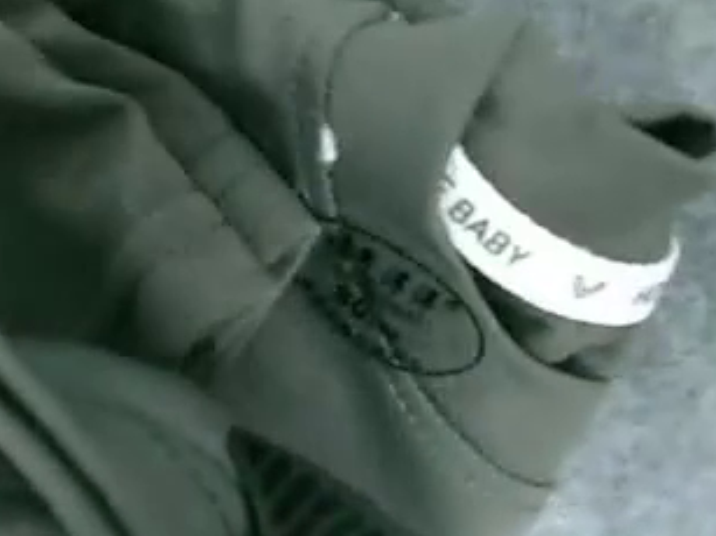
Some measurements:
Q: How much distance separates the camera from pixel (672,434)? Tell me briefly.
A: Maybe 18.1 cm.
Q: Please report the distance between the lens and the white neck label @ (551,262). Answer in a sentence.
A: The depth is 13.6 cm.
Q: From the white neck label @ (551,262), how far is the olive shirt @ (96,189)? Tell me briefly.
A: Best guess: 6.2 cm.
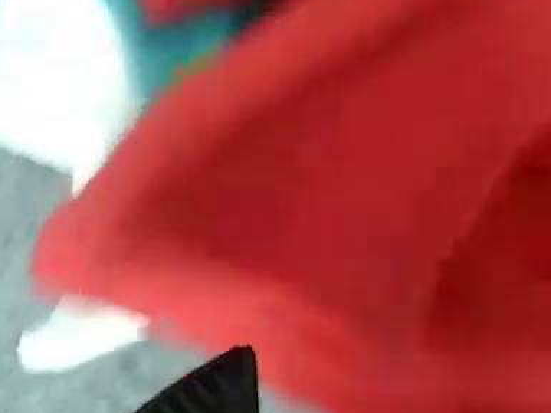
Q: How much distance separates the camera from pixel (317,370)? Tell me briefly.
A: Maybe 18.4 cm.
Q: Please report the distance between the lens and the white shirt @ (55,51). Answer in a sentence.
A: The depth is 18.9 cm.
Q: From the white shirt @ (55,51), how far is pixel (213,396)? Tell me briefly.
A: Best guess: 12.0 cm.
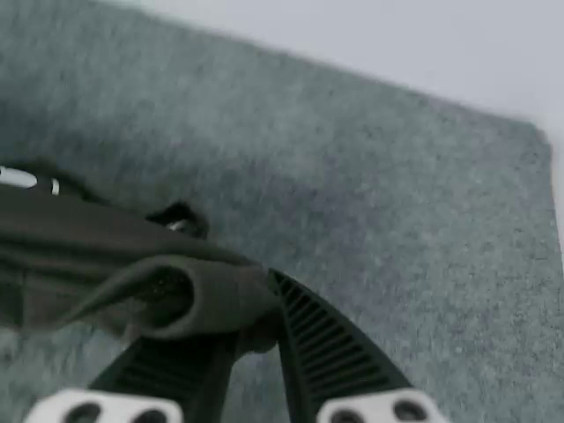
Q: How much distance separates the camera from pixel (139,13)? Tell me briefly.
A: Maybe 36.7 cm.
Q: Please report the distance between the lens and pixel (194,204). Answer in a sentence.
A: The depth is 33.5 cm.
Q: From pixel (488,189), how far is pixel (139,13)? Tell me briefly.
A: Best guess: 40.1 cm.
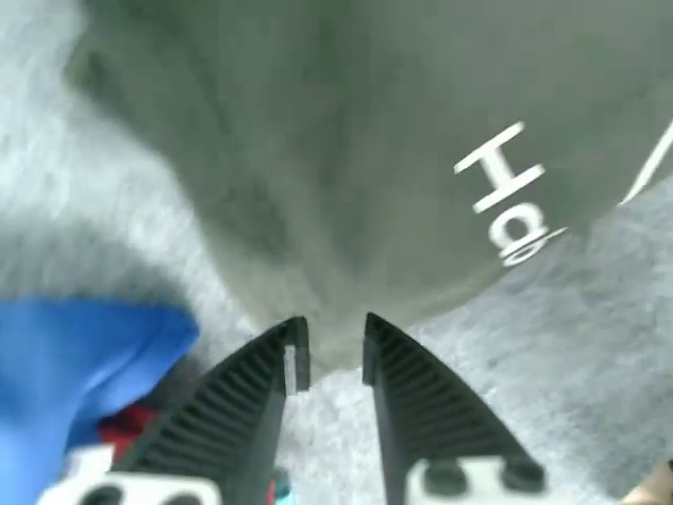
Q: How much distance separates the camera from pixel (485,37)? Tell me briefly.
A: Maybe 13.9 cm.
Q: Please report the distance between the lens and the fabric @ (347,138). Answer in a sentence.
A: The depth is 15.0 cm.
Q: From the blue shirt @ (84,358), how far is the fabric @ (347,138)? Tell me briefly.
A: Best guess: 9.9 cm.
